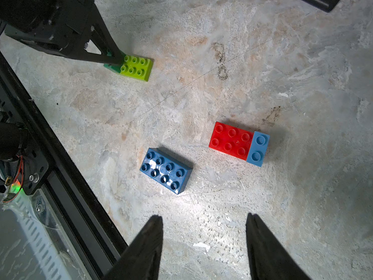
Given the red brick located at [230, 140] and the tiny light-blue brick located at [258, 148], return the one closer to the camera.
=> The tiny light-blue brick
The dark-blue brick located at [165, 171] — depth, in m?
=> 0.214 m
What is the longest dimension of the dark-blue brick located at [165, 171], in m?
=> 0.064 m
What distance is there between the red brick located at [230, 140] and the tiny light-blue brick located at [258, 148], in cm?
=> 3.6 cm
